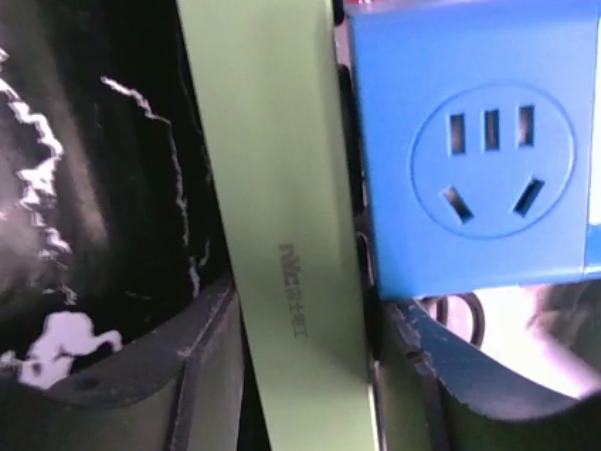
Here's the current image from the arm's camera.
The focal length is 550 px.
[request] Tell me the distance from the viewpoint to the green power strip @ 268,158.
[reply] Roughly 112 millimetres
[request] Camera-to-point 81,351 range?
[reply] Roughly 106 millimetres
[request] Is point 411,152 out past 200 millimetres from the camera? Return a boolean.
[reply] False
[request] Is point 347,305 nearer to the point the photo was taken from than point 16,204? Return a boolean.
[reply] False
[request] What depth does the camera see point 105,315 at?
[reply] Roughly 111 millimetres
[request] Can you tell how far point 81,299 is from the camera?
[reply] Roughly 105 millimetres
[request] How far away from the viewer does point 109,319 sit?
[reply] Roughly 112 millimetres
[request] Distance of the green power strip @ 268,158 relative to point 347,305?
[reply] Roughly 38 millimetres
